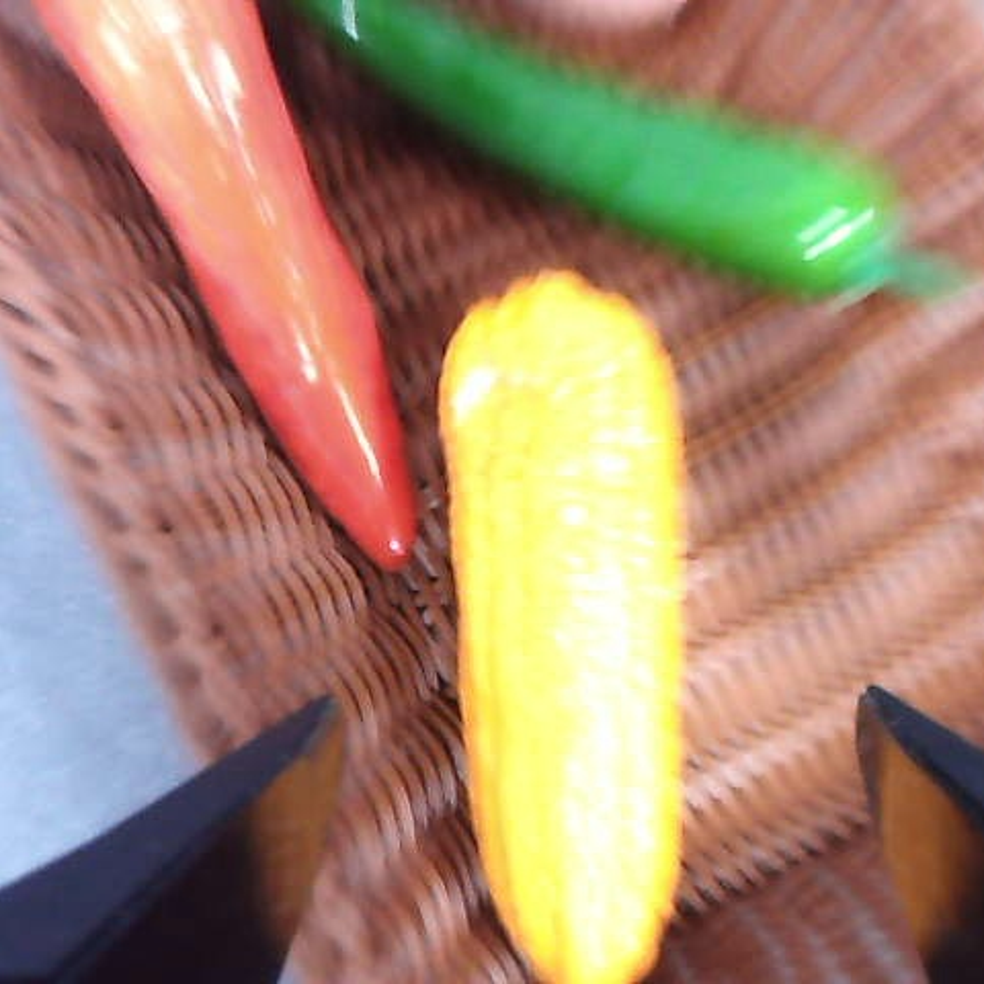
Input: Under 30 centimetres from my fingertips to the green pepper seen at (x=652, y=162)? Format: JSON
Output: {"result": true}
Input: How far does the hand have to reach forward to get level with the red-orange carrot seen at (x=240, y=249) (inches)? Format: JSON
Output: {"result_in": 3.6}
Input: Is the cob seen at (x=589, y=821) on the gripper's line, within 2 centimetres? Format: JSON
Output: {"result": false}
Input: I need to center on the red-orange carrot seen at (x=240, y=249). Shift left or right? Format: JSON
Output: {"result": "left"}
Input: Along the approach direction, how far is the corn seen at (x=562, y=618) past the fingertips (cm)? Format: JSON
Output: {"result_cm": 4.9}
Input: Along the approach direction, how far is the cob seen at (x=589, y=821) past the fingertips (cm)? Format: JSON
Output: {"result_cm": 3.3}
